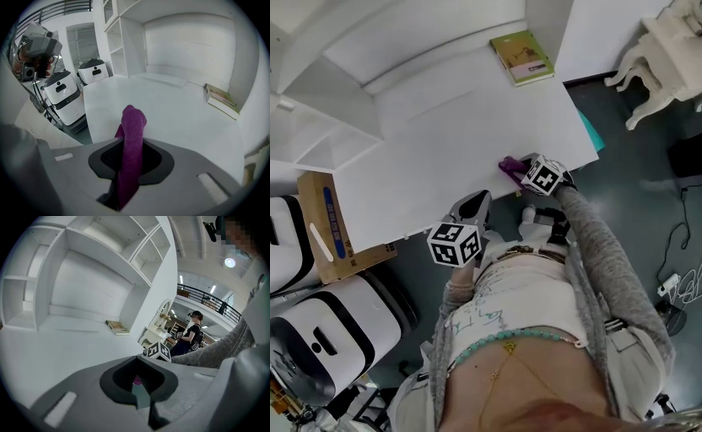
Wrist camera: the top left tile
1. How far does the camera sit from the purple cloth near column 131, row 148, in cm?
7.2 cm
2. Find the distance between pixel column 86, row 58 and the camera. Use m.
3.442 m
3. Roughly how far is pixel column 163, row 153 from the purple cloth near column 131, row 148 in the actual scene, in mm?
38 mm
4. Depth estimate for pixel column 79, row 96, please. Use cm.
88.3 cm
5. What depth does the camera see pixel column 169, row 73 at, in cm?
44.1 cm
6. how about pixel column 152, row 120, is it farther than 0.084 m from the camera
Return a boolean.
True
